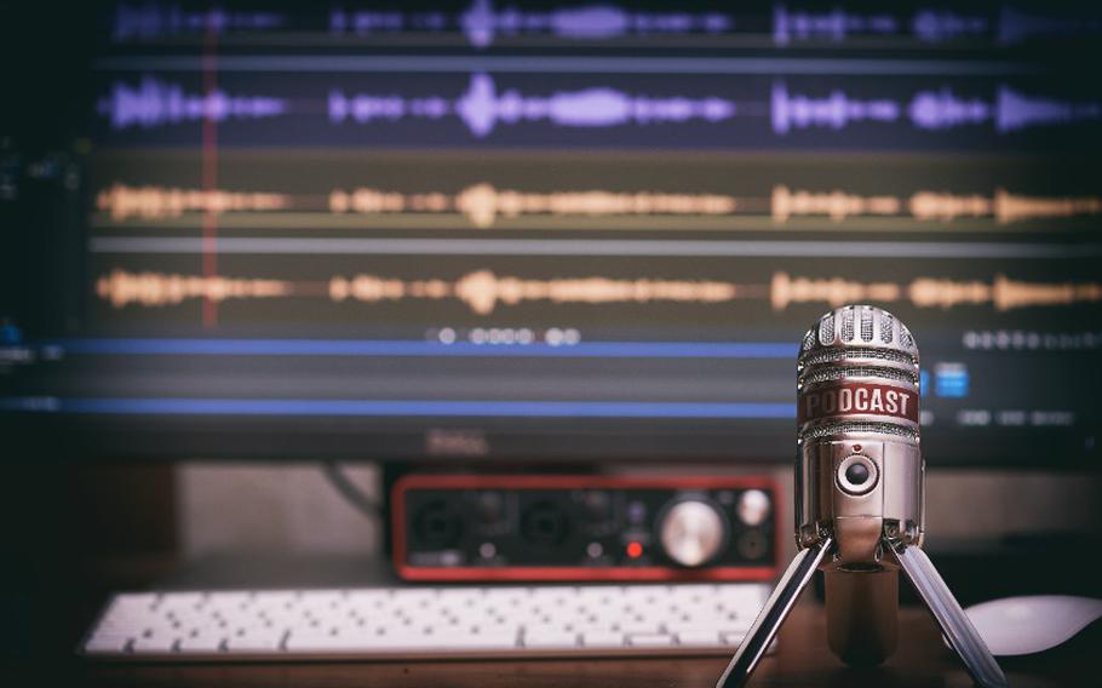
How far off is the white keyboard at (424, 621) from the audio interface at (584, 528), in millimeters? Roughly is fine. 97 mm
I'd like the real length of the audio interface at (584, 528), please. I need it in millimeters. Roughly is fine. Roughly 171 mm.
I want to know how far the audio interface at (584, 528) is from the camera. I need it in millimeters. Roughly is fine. Roughly 647 mm from the viewpoint.
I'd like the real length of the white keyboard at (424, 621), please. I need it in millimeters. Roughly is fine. 261 mm, roughly.
